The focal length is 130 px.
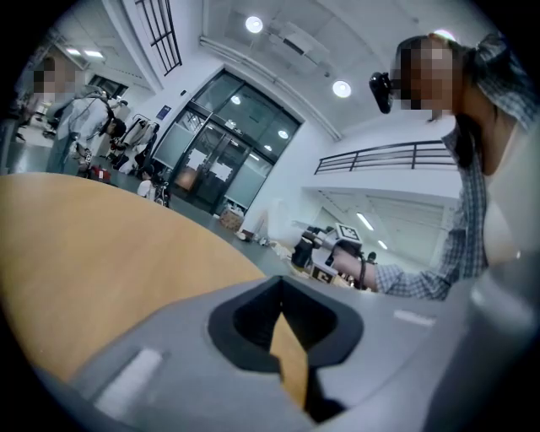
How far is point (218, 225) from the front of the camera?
3081 millimetres

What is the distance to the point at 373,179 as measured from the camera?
2.205 metres

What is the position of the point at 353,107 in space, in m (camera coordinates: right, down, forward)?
(2.412, -3.222, 2.782)

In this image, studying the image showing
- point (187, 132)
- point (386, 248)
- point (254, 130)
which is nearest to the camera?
point (187, 132)

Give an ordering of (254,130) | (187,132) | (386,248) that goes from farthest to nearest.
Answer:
(386,248)
(254,130)
(187,132)

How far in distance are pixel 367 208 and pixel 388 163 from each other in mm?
1580

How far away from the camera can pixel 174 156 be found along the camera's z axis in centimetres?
286.1

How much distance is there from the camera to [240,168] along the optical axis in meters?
3.610

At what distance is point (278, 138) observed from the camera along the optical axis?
386.9 cm

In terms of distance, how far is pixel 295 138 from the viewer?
3.837 meters

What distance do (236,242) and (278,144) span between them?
3.299 m

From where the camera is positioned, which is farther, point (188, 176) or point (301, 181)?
point (301, 181)

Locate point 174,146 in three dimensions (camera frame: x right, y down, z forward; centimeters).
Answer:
(-282.6, -191.9, 280.4)

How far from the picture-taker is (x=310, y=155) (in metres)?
4.102

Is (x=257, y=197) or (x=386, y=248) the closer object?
(x=257, y=197)

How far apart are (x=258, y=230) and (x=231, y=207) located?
1.043 m

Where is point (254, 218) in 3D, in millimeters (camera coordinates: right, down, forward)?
(-596, 126, 3823)

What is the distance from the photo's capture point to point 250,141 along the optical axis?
138.75 inches

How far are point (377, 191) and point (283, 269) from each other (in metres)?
2.626

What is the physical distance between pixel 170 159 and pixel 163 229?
3831mm

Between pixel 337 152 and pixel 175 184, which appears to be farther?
pixel 337 152

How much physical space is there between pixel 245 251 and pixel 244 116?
3.920 meters

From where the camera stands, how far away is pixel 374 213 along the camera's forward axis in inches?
130.59
